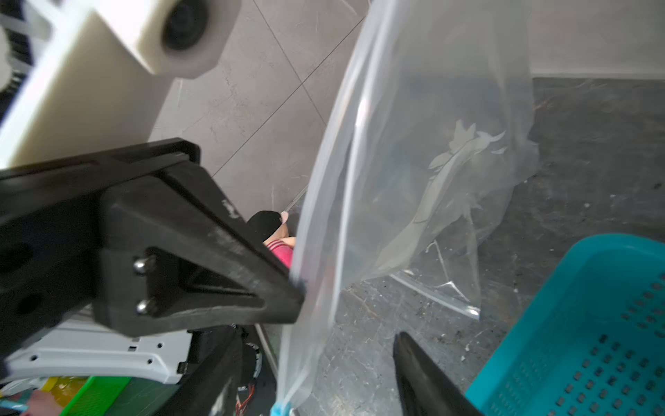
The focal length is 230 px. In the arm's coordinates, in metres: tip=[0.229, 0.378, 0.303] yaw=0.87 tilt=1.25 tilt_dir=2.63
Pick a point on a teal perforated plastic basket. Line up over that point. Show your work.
Teal perforated plastic basket: pixel (578, 360)
Spot straight below the gripper: (440, 404)
Error right in the image ≈ 0.145 m
Error up in the image ≈ 0.030 m
Image right, in the arm's axes = (cos(yaw), sin(yaw)) = (cos(0.87), sin(0.87)) = (0.645, 0.764)
Image up, in the arm's axes = (-sin(yaw), cos(yaw)) = (-0.764, 0.645)
Move = error right · image right + error up · image up = 0.145 · (0.645, 0.764) + 0.030 · (-0.764, 0.645) = (0.071, 0.130) m
New position = tip + move = (0.229, 0.378) + (0.071, 0.130) = (0.300, 0.508) m
Distance to move = √(0.071² + 0.130²) = 0.148 m
Lined up before moving (within 0.02 m)? 0.148 ≥ 0.02, so no
